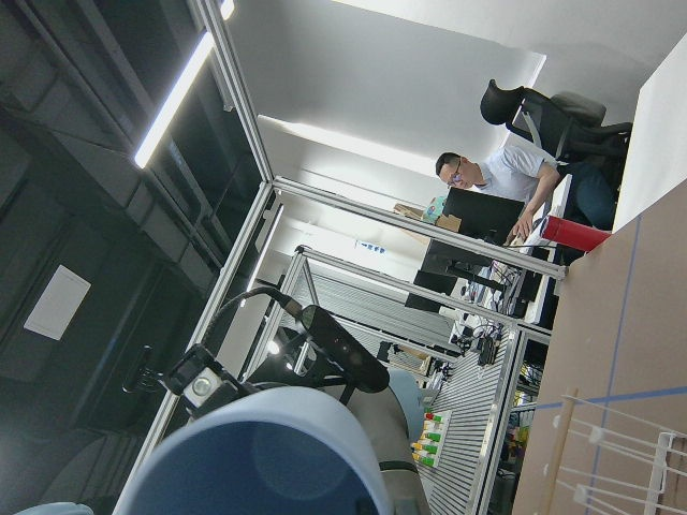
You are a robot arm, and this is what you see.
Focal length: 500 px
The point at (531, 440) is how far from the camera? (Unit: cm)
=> Roughly 128.0 cm from the viewpoint.
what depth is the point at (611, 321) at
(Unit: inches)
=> That's 41.4 in.
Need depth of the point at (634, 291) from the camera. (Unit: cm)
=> Somewhere near 97.9 cm.
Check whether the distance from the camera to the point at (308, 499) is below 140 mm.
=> No
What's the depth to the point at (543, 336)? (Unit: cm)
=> 199.4 cm from the camera.
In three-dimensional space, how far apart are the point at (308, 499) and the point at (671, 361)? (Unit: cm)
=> I'd say 76.4 cm.
